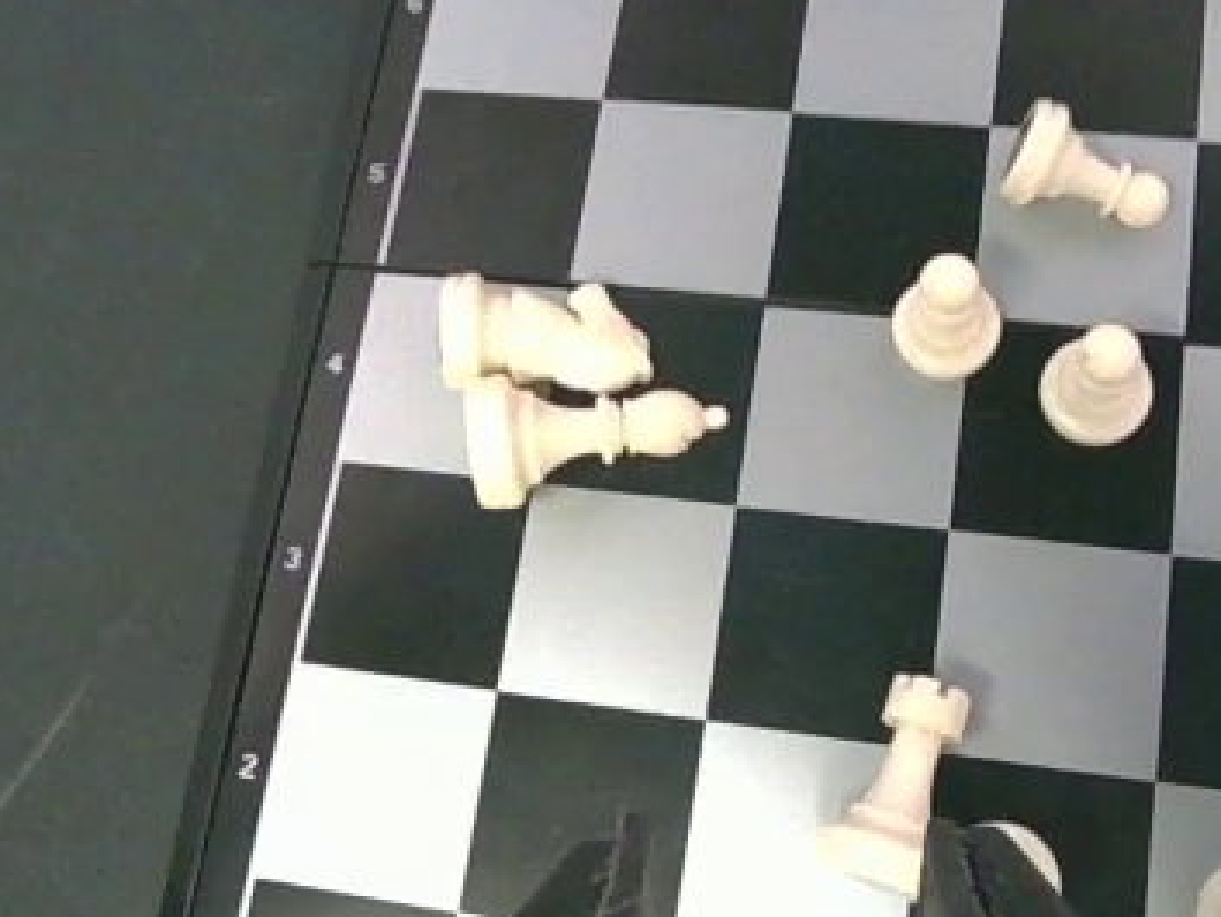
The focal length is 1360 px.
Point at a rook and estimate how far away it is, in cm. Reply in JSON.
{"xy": [901, 776], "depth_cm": 18.1}
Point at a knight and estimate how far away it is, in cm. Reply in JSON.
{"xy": [537, 333], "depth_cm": 20.2}
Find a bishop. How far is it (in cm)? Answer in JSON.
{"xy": [572, 434], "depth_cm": 19.8}
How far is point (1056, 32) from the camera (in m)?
0.215
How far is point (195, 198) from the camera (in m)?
0.245
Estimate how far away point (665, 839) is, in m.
0.191
